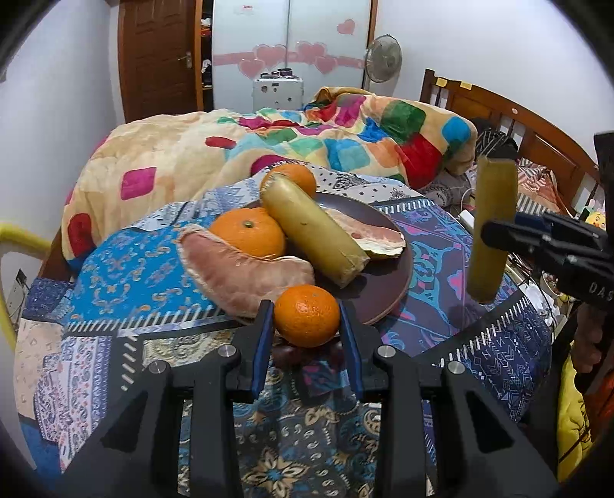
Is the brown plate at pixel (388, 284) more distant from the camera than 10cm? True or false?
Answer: True
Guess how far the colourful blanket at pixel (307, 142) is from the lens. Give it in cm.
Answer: About 56.2cm.
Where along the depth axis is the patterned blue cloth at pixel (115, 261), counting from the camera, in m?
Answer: The depth is 0.210m.
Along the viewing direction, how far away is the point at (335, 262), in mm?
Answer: 177mm from the camera.
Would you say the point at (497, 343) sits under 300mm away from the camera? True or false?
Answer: True
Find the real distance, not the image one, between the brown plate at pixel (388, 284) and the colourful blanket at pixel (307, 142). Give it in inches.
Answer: Roughly 19.0in in a straight line.
